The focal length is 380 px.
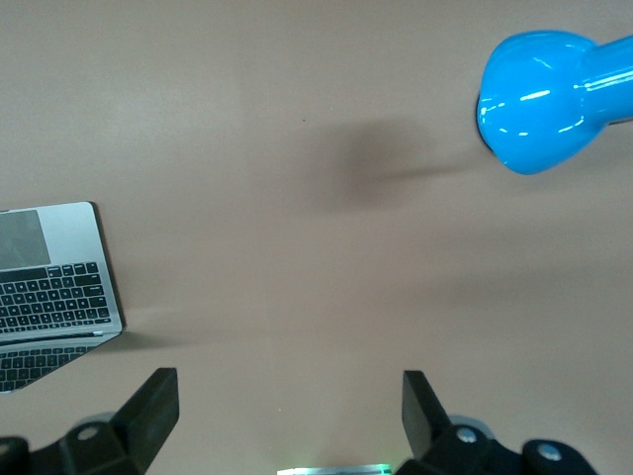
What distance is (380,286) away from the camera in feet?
1.927

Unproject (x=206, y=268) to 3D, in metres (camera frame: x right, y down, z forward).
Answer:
(-0.173, 0.046, 0.587)

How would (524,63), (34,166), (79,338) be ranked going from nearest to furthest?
(524,63), (34,166), (79,338)

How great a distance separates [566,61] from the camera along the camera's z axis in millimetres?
279

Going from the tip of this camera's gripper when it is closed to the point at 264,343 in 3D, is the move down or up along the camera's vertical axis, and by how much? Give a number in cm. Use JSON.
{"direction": "down", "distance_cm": 10.8}

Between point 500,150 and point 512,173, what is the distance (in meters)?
0.258

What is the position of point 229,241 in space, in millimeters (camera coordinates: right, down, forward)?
(-134, 4, 577)

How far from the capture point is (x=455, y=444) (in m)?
0.100

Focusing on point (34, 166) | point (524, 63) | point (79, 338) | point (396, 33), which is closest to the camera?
point (524, 63)

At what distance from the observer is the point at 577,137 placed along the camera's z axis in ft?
0.969

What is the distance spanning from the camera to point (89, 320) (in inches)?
23.74

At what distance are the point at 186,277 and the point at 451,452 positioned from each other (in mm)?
549

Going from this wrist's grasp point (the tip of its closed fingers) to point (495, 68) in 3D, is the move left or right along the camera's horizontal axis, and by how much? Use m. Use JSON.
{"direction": "right", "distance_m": 0.157}

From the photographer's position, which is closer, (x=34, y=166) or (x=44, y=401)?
(x=34, y=166)

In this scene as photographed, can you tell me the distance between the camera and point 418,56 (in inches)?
20.26

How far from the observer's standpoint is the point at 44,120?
545mm

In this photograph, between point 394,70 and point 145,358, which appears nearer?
point 394,70

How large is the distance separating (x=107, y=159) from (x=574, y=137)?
0.571 m

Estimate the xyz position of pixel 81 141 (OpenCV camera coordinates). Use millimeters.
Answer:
(-344, -142, 550)

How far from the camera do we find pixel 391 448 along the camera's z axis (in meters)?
0.651

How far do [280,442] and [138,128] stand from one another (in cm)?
55.4

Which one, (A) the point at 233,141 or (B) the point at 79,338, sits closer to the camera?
(A) the point at 233,141

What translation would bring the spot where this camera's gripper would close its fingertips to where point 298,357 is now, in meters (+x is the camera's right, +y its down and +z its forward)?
(-0.023, 0.132, 0.453)

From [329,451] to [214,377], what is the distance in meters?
0.238

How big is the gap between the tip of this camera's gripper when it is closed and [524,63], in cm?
29.4

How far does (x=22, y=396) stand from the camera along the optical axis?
2.122 feet

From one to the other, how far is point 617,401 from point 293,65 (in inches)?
28.80
